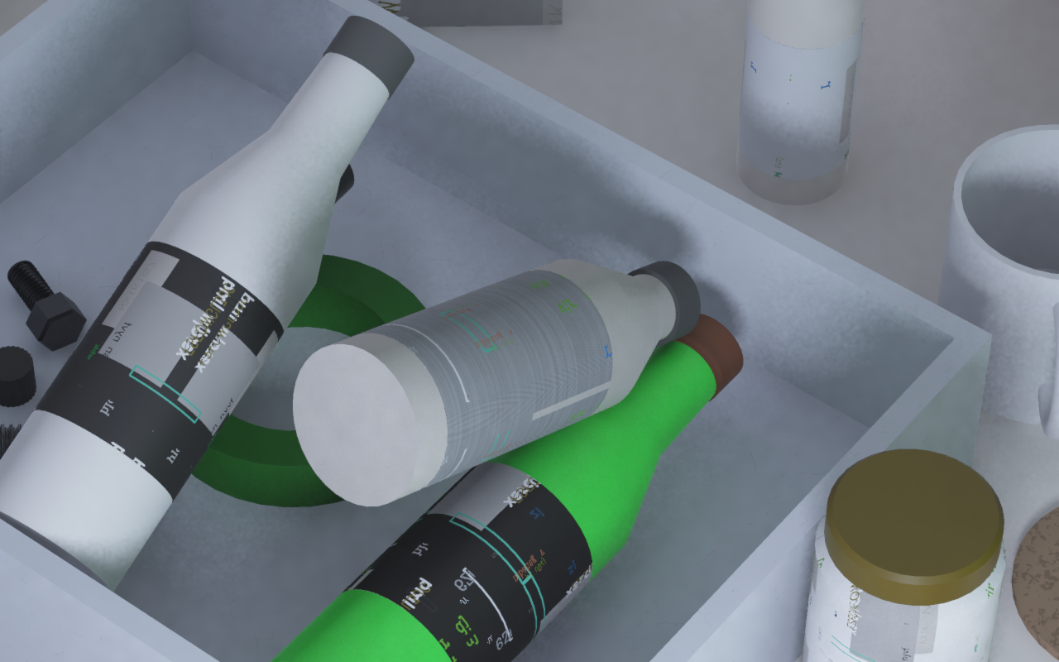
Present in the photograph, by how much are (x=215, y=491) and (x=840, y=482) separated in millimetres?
267

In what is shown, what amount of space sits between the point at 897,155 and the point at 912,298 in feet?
0.563

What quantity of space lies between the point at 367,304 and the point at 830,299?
182 millimetres

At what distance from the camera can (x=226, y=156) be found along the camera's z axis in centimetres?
143.7

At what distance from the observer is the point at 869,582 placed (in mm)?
1149

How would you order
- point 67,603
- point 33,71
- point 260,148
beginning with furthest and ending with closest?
point 33,71 > point 260,148 > point 67,603

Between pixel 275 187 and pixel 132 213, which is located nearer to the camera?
pixel 275 187

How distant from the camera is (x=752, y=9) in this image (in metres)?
1.368

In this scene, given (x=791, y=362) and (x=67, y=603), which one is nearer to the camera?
(x=67, y=603)

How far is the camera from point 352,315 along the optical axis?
1.358 m

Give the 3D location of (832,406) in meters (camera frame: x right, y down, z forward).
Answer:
(0.118, 0.030, 1.344)

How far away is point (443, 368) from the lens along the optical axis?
1.173m

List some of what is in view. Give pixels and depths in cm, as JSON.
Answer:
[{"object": "bolt", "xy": [46, 308], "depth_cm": 135.1}, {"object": "jar", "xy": [906, 563], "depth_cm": 114.6}]

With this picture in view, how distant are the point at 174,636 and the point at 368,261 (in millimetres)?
265

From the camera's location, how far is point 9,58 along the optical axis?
137.4 centimetres

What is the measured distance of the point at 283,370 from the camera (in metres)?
1.355

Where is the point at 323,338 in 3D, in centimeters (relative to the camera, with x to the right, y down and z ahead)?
(-8.1, 0.3, 136.7)

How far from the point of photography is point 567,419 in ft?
4.041
